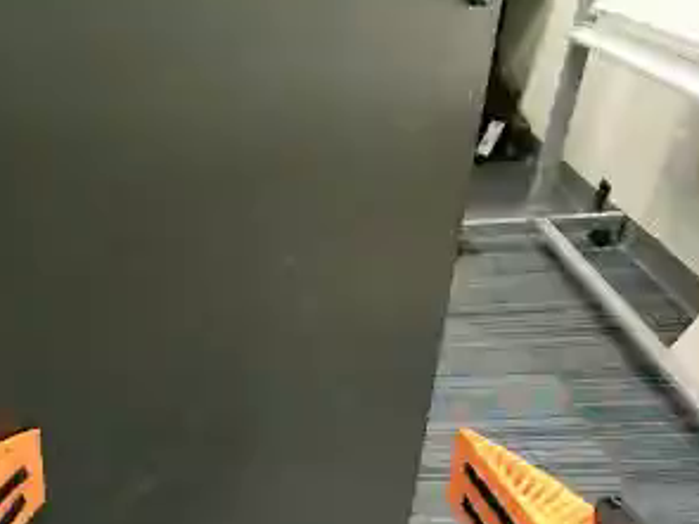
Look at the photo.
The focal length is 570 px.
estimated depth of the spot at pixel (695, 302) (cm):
174.1
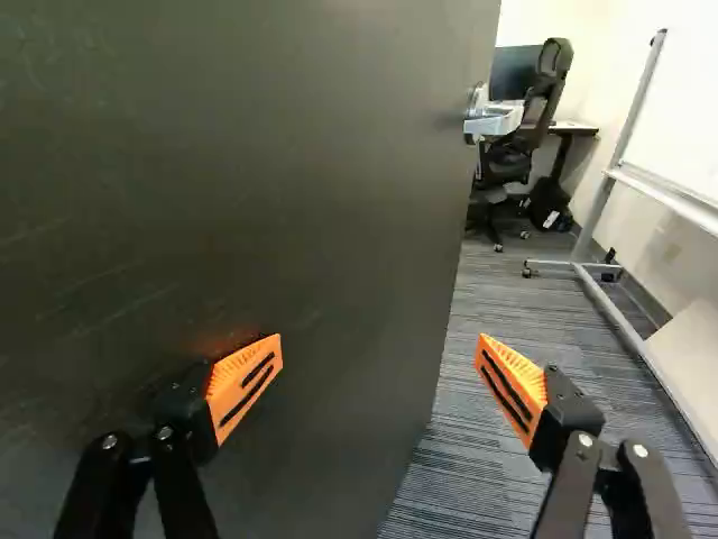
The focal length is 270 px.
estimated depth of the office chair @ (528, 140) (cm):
170.1
